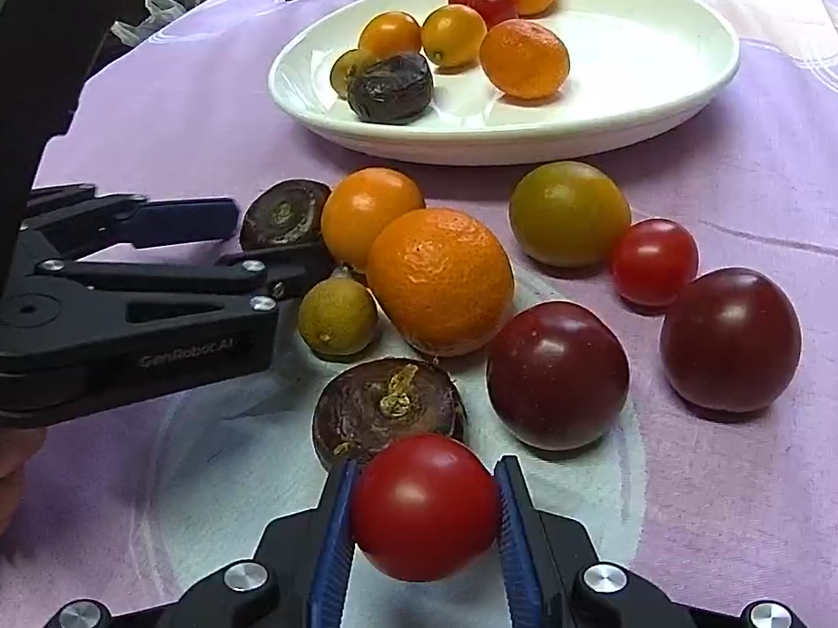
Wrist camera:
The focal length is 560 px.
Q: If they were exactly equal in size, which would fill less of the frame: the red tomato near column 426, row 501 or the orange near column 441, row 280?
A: the orange
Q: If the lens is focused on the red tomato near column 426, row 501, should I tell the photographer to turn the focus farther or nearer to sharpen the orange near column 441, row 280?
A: farther
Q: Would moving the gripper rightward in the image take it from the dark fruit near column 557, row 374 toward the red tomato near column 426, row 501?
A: no
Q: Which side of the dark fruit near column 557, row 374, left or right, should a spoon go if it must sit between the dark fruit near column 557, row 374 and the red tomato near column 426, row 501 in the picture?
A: left
